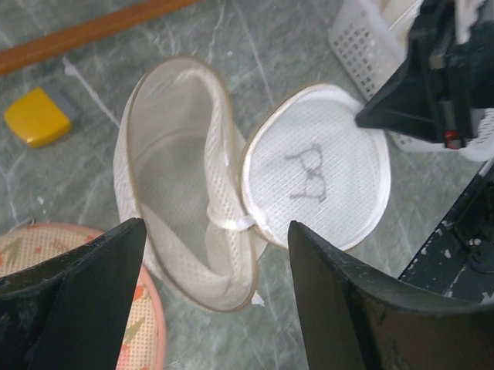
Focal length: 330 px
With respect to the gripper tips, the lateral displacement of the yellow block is 16.5 cm left.
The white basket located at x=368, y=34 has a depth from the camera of 37.0 cm.
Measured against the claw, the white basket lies right.
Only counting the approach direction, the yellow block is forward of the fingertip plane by 14.8 cm.
